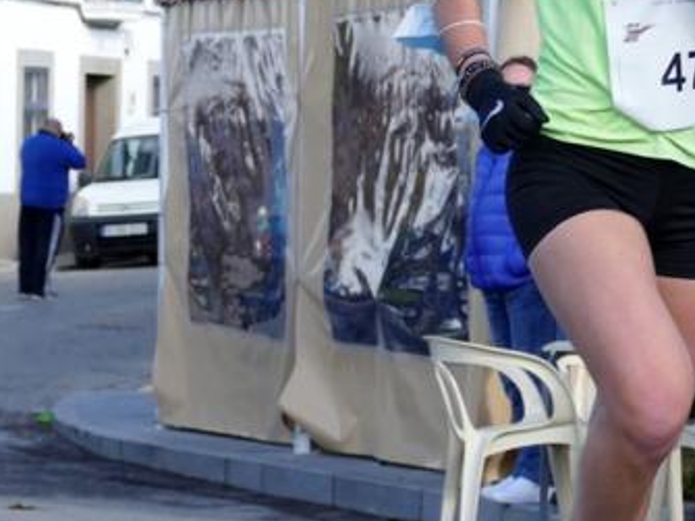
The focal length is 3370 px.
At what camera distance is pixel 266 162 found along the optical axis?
16026mm

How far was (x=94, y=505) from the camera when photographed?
44.8 ft

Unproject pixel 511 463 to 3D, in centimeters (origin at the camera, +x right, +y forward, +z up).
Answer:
(66, 1358, -81)

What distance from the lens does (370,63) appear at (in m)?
14.8

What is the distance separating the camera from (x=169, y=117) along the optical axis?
17074 mm

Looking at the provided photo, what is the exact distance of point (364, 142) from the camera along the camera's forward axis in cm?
1491

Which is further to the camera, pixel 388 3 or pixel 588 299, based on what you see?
pixel 388 3

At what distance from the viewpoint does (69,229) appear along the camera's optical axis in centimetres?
4144

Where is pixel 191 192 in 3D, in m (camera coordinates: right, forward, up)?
(-0.78, 16.89, 0.34)

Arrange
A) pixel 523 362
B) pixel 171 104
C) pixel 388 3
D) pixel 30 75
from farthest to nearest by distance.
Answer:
1. pixel 30 75
2. pixel 171 104
3. pixel 388 3
4. pixel 523 362

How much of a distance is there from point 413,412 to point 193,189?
2.81 metres

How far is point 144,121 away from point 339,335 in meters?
27.4

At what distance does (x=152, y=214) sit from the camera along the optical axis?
40.7 m

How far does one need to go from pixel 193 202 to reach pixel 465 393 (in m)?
3.56

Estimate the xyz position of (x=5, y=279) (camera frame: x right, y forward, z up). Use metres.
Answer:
(-3.93, 38.61, -0.22)

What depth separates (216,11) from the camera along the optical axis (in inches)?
648

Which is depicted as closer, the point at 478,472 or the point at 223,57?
the point at 478,472

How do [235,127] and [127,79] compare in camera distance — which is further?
[127,79]

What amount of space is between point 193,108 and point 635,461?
1101cm

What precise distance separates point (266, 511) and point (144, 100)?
117 ft

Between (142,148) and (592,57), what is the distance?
116 ft

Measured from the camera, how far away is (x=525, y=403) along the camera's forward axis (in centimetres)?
1154

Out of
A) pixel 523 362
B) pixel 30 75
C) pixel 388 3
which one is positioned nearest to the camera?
pixel 523 362
